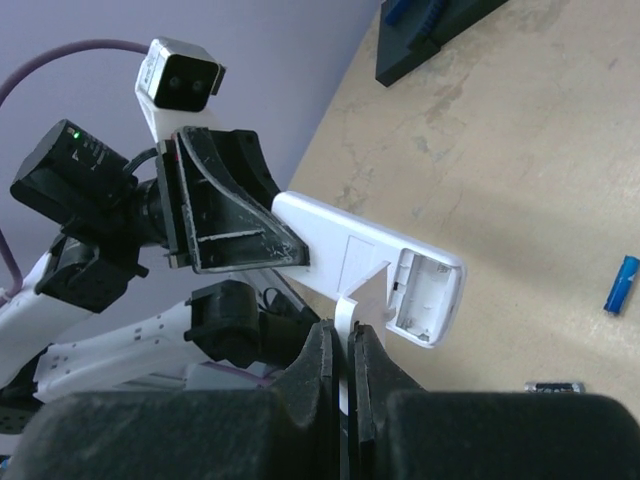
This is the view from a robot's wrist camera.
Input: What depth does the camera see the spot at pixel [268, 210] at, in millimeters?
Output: The depth is 306 millimeters.
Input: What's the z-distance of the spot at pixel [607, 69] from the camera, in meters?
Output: Approximately 0.365 meters.
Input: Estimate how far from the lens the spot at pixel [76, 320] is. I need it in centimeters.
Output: It's roughly 43.1 centimeters from the lens.
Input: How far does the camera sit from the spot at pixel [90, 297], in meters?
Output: That's 0.405 meters.
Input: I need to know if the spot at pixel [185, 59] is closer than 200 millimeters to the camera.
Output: Nope
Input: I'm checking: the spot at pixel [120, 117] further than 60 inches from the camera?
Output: Nope
